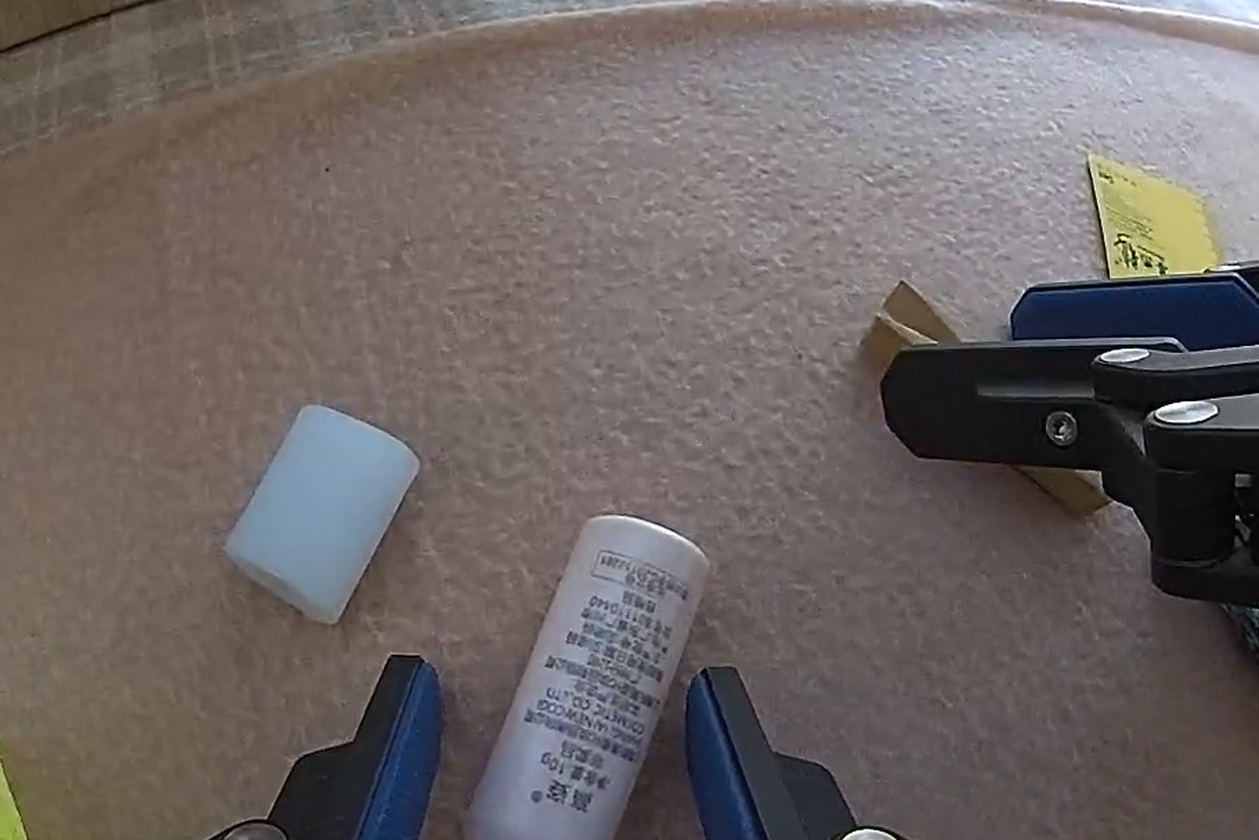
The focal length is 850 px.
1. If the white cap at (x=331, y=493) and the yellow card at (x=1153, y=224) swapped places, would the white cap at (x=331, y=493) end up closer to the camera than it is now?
no
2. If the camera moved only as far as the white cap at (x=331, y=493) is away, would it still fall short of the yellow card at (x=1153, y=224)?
yes
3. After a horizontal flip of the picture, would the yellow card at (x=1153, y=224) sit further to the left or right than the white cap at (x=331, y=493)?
left
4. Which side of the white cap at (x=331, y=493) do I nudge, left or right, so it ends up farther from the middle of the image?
right
